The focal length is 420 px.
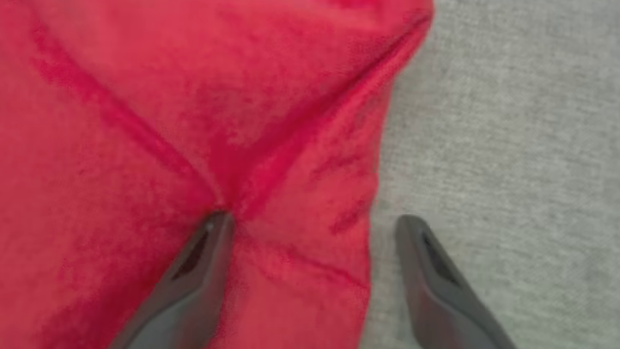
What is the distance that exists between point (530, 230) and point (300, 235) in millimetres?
55

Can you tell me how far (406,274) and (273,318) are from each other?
0.104ft

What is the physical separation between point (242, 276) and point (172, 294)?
0.02 metres

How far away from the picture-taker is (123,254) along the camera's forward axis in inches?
3.90

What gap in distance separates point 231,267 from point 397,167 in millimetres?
47

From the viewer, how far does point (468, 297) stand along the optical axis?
7.8 centimetres

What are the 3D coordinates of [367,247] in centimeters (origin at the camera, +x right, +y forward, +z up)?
(1.4, 9.9, -1.7)

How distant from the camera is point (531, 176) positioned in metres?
0.10

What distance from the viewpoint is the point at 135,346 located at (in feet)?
0.22

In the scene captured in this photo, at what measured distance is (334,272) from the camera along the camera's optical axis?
9.9 centimetres

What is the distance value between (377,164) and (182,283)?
0.05 m

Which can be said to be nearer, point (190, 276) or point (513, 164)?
point (190, 276)

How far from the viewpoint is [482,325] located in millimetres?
71

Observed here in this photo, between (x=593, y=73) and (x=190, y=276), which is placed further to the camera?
(x=593, y=73)

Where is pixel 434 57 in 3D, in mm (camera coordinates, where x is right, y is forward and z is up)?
(34, 116, 32)

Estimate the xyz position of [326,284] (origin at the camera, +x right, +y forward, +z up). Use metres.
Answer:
(0.004, 0.098, -0.026)

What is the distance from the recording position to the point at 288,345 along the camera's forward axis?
0.303ft

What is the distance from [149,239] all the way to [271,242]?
0.03 meters

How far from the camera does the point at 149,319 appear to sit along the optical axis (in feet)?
0.24

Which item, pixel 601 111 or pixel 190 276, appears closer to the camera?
pixel 190 276

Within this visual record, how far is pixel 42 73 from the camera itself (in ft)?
0.35
